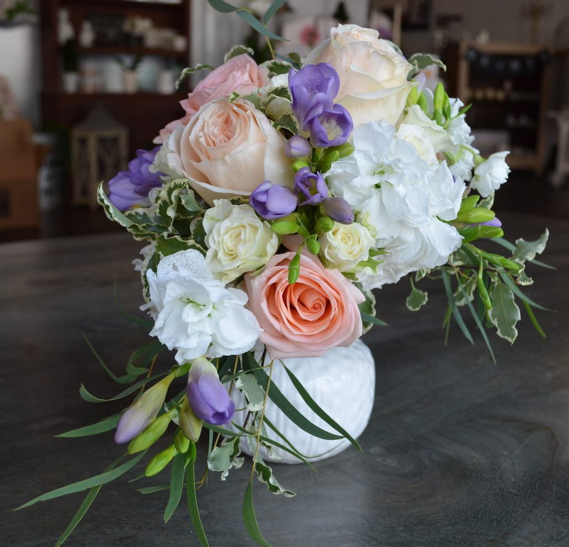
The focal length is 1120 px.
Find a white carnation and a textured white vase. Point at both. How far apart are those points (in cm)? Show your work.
White carnation: at (399, 202), depth ≈ 61.5 cm
Textured white vase: at (328, 391), depth ≈ 70.7 cm
Gap across the image ≈ 11.9 cm
Depth gap = 70.7 − 61.5 = 9.2 cm
Distance = √(gap across the image² + depth gap²) = √(11.9² + 9.2²) = 15.0 cm
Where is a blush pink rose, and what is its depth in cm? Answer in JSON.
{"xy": [304, 308], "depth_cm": 61.9}
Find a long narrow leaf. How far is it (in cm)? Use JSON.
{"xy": [87, 482], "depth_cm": 55.4}
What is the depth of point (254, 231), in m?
0.611
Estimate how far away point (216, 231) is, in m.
0.609
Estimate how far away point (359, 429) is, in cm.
73.2
